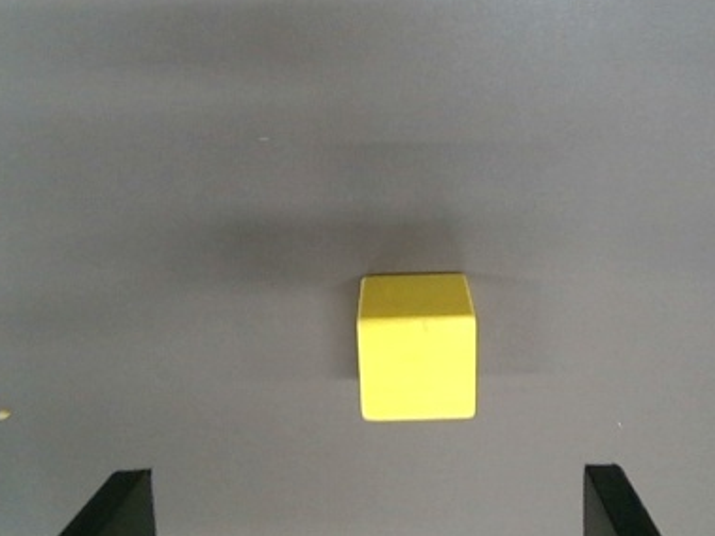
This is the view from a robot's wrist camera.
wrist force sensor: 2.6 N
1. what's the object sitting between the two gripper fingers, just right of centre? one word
block
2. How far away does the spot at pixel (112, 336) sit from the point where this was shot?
14.6 inches.
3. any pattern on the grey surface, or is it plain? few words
mostly plain, a few tiny specks
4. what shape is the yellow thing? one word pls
cube
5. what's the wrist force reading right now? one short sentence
The wrist force sensor reads 2.6 N.
